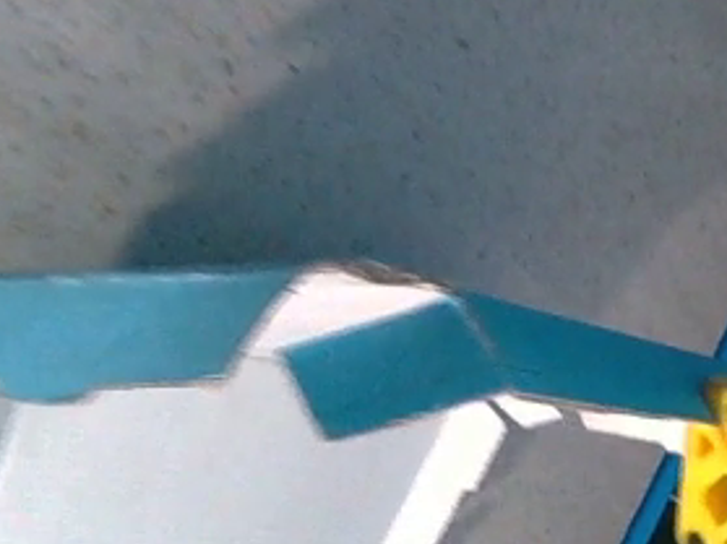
Prompt: Tell me the distance from the viewpoint to the spot at pixel <457, 92>.
Response: Approx. 43.9cm

Prompt: Tell me the distance from the viewpoint to the spot at pixel <347, 154>.
Response: Approx. 40.4cm

Prompt: Tell me the distance from the viewpoint to the spot at pixel <569, 27>.
Response: Approx. 48.1cm

Prompt: Tell me the distance from the viewpoint to the spot at pixel <269, 121>.
Response: Approx. 37.2cm

Prompt: Tell me the distance from the viewpoint to the spot at pixel <717, 472>.
Response: Approx. 23.5cm

Prompt: Tell me the distance from the viewpoint to the spot at pixel <457, 22>.
Response: Approx. 42.6cm

Prompt: Find the distance between the spot at pixel <155, 456> and the camera.
Response: Approx. 37.6cm

Prompt: Distance, the spot at pixel <155, 456> to the spot at pixel <569, 27>?
Response: Approx. 27.3cm

